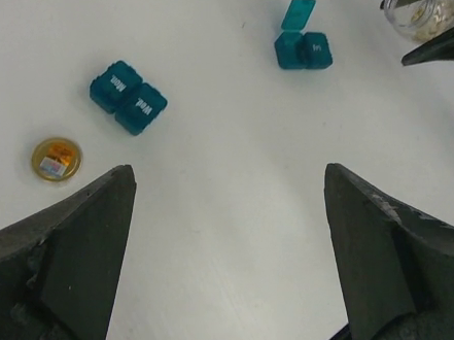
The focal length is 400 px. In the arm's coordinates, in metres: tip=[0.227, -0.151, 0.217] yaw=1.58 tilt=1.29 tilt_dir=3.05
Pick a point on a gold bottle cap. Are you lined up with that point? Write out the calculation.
Gold bottle cap: at (57, 155)
Spot straight below the gripper: (143, 233)
Offset right in the picture ≈ -0.074 m
Offset up in the picture ≈ 0.054 m
Picture right, in the arm's axes = (cos(yaw), sin(yaw)) = (cos(1.58), sin(1.58)) = (-0.009, 1.000)
Picture up, in the arm's axes = (-sin(yaw), cos(yaw)) = (-1.000, -0.009)
Move = offset right * picture right + offset up * picture up = -0.074 * (-0.009, 1.000) + 0.054 * (-1.000, -0.009) = (-0.053, -0.074) m
Target = tip + move = (0.227, -0.151) + (-0.053, -0.074) = (0.174, -0.225) m
Distance to move = sqrt((-0.053)^2 + (-0.074)^2) = 0.091 m
Lined up (within 0.02 m)? 0.091 >= 0.02, so no
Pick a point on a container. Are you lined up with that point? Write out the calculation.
Container: at (423, 9)
Spot straight below the gripper: (143, 233)
Offset right in the picture ≈ 0.177 m
Offset up in the picture ≈ 0.155 m
Picture right, in the arm's axes = (cos(yaw), sin(yaw)) = (cos(1.58), sin(1.58)) = (-0.009, 1.000)
Picture up, in the arm's axes = (-sin(yaw), cos(yaw)) = (-1.000, -0.009)
Move = offset right * picture right + offset up * picture up = 0.177 * (-0.009, 1.000) + 0.155 * (-1.000, -0.009) = (-0.157, 0.176) m
Target = tip + move = (0.227, -0.151) + (-0.157, 0.176) = (0.070, 0.025) m
Distance to move = sqrt((-0.157)^2 + 0.176^2) = 0.236 m
Lined up (within 0.02 m)? 0.236 >= 0.02, so no
